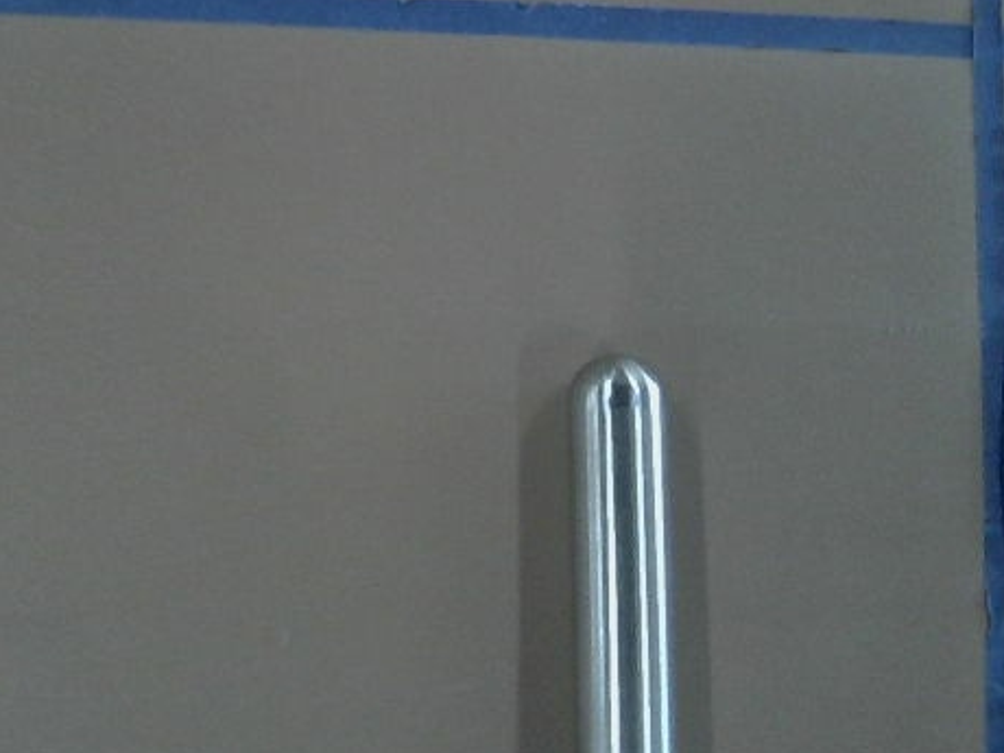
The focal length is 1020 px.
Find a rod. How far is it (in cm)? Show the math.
Pixel: (618, 398)
Opposite edges: (578, 597), (668, 595)
Apparent size = √((668 − 578)² + (597 − 595)²) = 90 px
Real size ≈ 2.2 cm
Distance from the camera = focal length × real size / apparent size = 1020 × 2.2 / 90 = 24.9 cm
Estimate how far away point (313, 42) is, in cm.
25.8
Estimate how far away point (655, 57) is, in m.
0.27
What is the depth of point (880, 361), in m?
0.28
